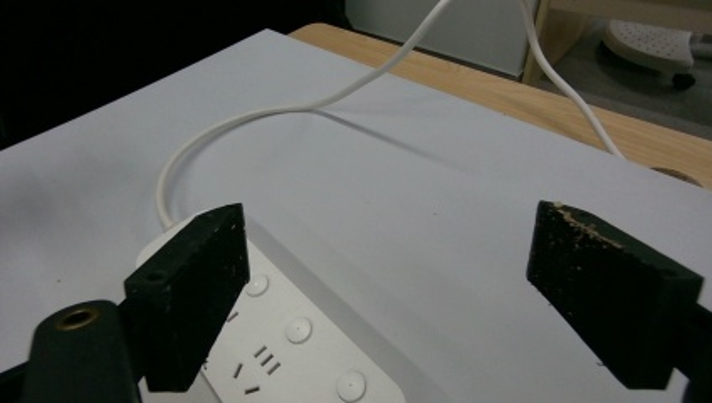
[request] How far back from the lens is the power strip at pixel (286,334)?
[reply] 20.2 centimetres
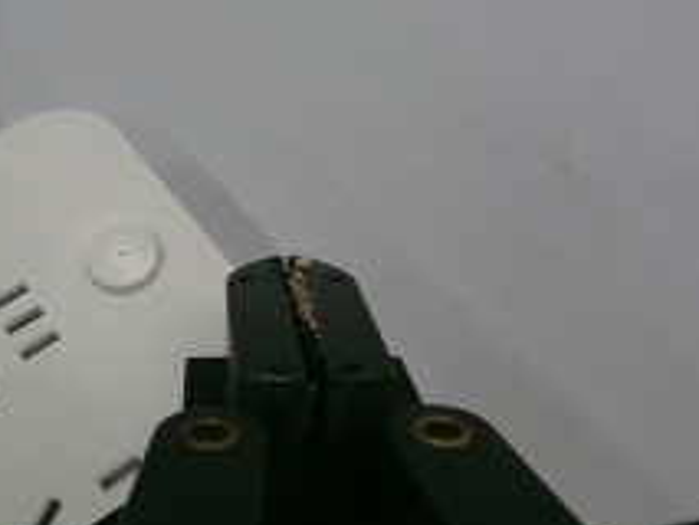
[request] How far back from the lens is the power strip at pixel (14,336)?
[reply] 12.3 centimetres
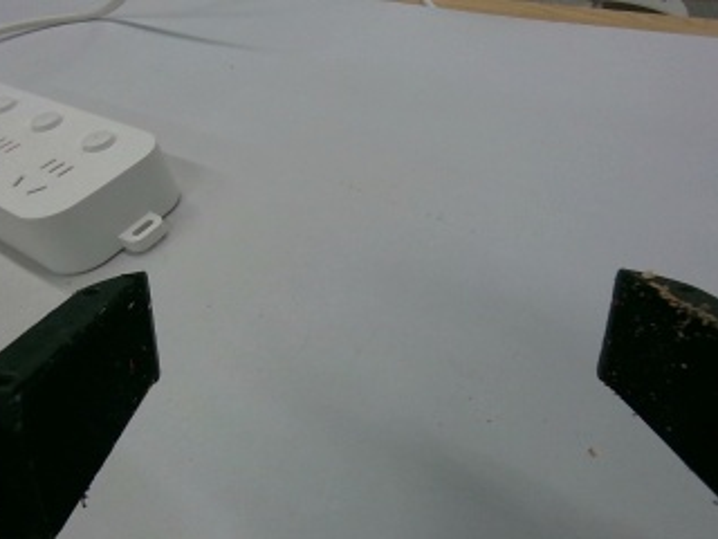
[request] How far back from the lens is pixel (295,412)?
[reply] 15.0 centimetres
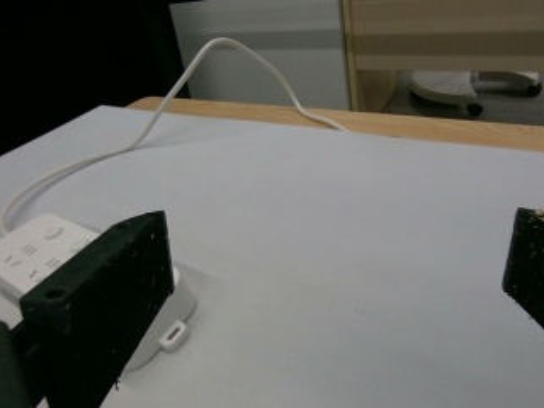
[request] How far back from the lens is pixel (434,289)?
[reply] 24.0 centimetres
